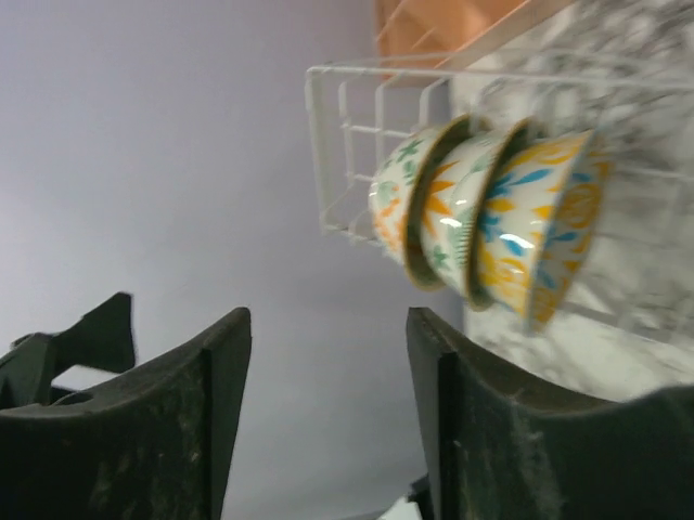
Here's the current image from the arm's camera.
Could you figure out which of the spot at pixel (163, 462) and the spot at pixel (39, 68) is farther away?
Answer: the spot at pixel (39, 68)
How far is it from the spot at pixel (293, 83) over to the spot at pixel (231, 243)?
Answer: 243 mm
Quick one: depth of the spot at pixel (231, 243)?
Answer: 627 mm
